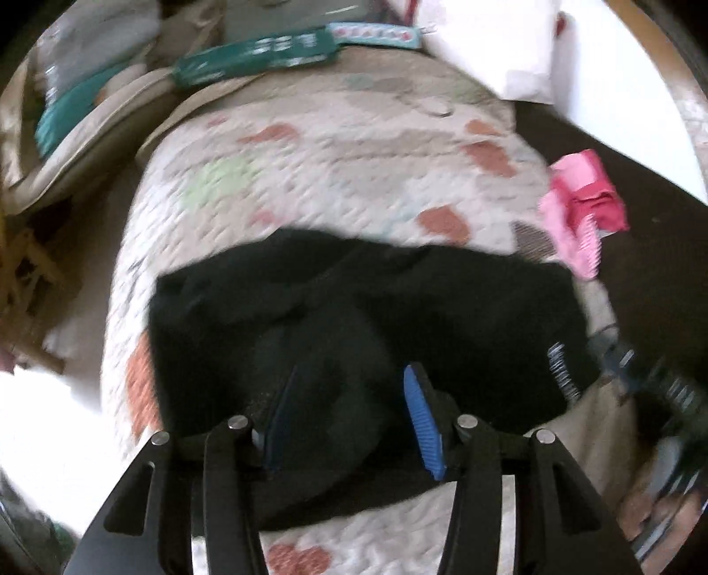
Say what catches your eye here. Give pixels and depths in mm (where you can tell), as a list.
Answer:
- green box [257, 57]
- quilted bedspread [336, 177]: 286 mm
- white pillow [496, 39]
- black pants [442, 318]: 194 mm
- wooden chair [31, 274]

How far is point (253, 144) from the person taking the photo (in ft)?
0.952

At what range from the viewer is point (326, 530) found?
129mm

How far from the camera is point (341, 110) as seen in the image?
35.6cm

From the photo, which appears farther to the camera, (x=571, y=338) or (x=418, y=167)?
(x=418, y=167)

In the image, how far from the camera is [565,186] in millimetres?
298

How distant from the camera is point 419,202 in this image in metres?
0.283

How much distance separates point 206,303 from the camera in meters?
0.167

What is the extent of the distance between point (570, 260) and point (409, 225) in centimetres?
22.3

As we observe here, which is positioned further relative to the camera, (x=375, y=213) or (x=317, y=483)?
(x=375, y=213)

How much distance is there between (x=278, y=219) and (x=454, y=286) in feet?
0.555

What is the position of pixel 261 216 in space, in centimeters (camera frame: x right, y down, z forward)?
(-8.7, -7.8, 24.4)

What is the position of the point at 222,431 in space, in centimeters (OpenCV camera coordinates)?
(-4.0, 4.1, 6.9)

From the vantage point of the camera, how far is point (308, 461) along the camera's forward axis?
0.138m

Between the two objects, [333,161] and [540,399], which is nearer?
[540,399]

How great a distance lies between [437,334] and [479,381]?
0.047 metres

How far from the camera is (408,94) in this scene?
0.419 meters

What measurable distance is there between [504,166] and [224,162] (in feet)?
1.283
